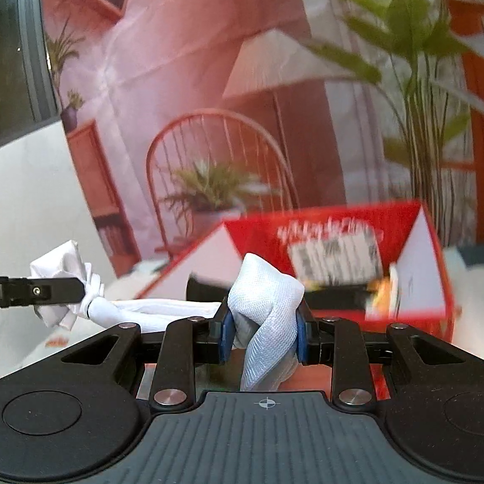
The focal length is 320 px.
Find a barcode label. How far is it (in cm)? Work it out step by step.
Position in the image: (347, 259)
Edge pixels: (293, 268), (379, 254)
Size in pixels = √((379 - 293)² + (268 - 254)²) = 87 px
Real size ≈ 13.1 cm
Depth = focal length · real size / size in pixels = 320 · 13.1 / 87 = 48.2 cm
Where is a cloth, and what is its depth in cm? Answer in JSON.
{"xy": [262, 300], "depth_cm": 12.4}
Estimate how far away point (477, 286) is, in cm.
37.1
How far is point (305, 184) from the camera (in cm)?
67.7
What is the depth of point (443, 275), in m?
0.226
